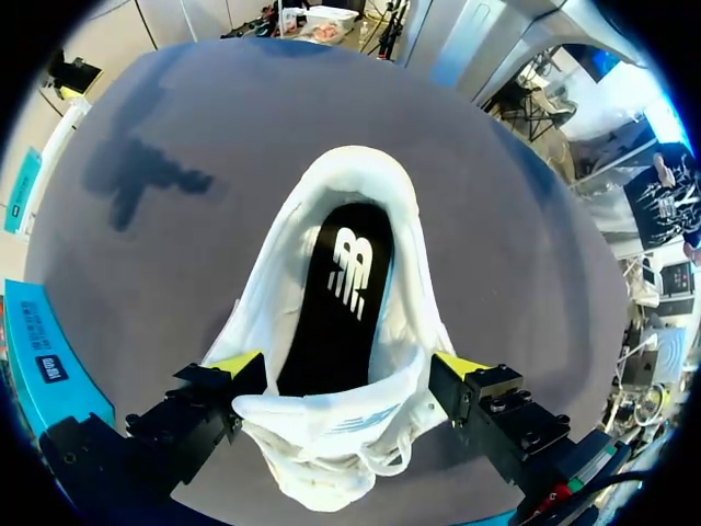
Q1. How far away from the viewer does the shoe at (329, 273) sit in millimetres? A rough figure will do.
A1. 161 millimeters

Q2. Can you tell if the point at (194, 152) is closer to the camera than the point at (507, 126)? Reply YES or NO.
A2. YES

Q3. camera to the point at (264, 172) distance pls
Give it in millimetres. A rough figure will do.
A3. 207 millimeters

